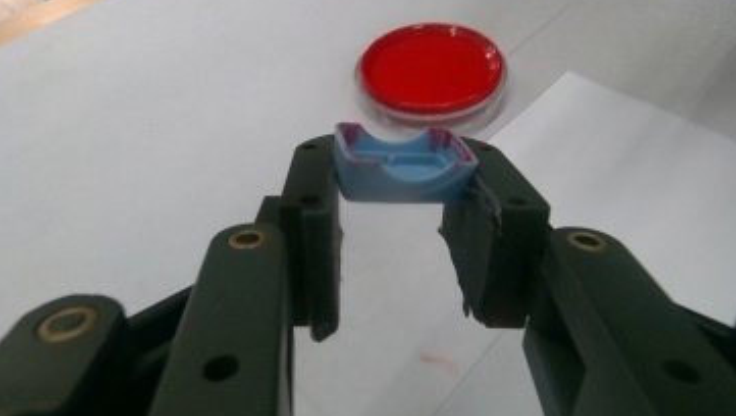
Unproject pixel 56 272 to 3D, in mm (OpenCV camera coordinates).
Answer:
(-139, 29, 193)

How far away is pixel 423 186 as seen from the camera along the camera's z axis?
0.076m

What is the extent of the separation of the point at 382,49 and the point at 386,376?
0.177 m

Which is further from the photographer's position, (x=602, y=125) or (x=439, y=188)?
(x=602, y=125)

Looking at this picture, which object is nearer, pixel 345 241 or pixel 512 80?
pixel 345 241

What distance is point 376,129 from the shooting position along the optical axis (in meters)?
0.231

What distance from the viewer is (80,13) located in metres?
0.342

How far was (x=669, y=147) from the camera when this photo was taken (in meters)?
0.206

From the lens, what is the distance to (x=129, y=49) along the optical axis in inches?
11.91

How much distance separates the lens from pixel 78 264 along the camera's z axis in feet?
0.641

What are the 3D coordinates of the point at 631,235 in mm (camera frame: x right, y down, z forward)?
(107, 11, 180)

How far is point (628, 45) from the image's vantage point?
255 millimetres

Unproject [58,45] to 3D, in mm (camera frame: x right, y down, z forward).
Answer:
(-222, -116, 315)

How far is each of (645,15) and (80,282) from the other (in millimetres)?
340

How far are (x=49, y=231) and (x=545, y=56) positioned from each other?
277mm

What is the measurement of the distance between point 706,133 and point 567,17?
11.4cm

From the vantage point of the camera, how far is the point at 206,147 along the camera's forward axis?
0.770 ft

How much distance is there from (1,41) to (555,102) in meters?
0.431

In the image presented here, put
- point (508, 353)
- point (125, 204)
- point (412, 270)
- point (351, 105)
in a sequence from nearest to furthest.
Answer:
point (508, 353) < point (412, 270) < point (125, 204) < point (351, 105)

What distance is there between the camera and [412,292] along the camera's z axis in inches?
6.81

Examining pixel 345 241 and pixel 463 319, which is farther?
pixel 345 241

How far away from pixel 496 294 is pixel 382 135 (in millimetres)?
164

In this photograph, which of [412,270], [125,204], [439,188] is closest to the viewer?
[439,188]
